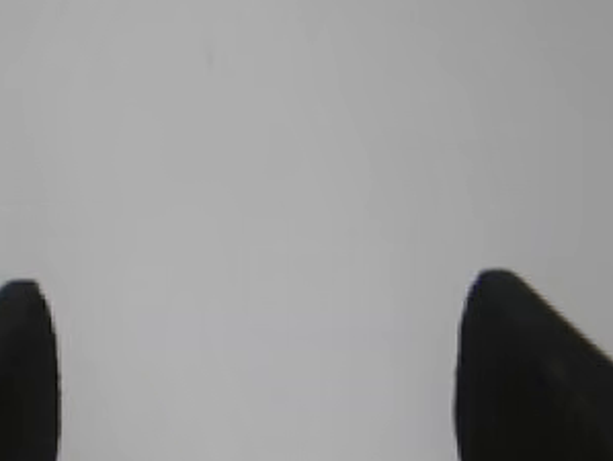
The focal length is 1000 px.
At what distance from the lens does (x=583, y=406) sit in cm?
9.0

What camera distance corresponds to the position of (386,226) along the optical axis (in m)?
0.347

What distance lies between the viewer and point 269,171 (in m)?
0.358

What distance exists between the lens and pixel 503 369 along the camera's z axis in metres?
0.104

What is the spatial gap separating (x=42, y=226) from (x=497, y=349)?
0.876 ft

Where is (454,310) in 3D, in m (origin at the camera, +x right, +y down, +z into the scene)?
(0.048, 0.026, 0.331)

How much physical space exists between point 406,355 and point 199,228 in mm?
82

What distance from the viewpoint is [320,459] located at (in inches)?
12.17

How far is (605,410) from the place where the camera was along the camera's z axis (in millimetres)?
89

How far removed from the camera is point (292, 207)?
35.0cm

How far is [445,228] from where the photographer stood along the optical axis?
345 mm

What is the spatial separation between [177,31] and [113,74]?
3.1 cm

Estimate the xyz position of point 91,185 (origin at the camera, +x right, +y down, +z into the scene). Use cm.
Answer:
(-7.7, -1.6, 35.6)

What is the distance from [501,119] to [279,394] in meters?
0.130

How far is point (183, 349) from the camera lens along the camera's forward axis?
0.326 meters

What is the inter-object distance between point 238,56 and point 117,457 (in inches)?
6.19

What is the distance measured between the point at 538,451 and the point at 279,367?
22.9 centimetres

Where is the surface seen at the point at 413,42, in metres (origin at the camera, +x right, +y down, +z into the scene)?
(0.041, -0.073, 0.384)
